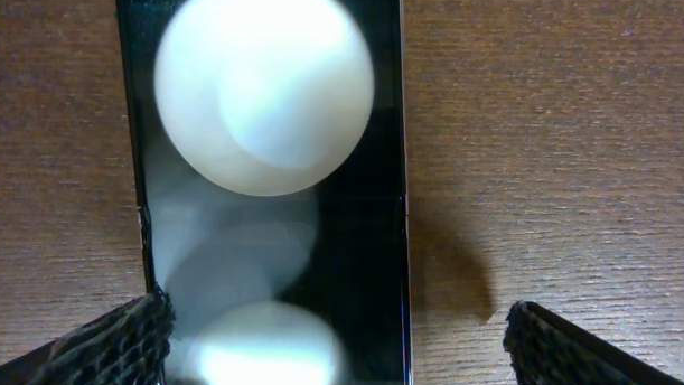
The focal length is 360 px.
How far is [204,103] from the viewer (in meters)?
0.100

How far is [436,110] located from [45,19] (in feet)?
0.381

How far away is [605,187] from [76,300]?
0.162 metres

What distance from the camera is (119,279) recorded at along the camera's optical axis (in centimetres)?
10.9

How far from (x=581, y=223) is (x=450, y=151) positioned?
44mm

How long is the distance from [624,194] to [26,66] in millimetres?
180

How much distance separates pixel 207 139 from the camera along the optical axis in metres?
0.101

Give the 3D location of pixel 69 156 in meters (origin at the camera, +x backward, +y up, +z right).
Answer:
(-0.108, 0.011, -0.081)

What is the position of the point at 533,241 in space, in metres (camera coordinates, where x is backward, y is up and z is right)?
(-0.106, -0.014, 0.056)

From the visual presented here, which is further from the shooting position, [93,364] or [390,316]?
[390,316]

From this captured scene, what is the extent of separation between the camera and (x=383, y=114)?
0.327ft

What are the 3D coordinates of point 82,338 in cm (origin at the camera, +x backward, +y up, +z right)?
(-7.0, -2.8, -5.0)

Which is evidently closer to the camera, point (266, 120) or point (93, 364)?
point (93, 364)

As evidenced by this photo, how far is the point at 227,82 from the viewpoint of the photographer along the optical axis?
99 millimetres

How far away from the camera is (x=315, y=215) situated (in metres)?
0.102

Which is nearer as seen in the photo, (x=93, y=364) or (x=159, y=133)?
(x=93, y=364)

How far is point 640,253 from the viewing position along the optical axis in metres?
0.106

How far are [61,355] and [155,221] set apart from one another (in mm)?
45

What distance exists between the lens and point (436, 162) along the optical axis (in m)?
0.106

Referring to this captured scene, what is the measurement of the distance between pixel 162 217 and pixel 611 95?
0.135 m

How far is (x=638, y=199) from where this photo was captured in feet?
0.346
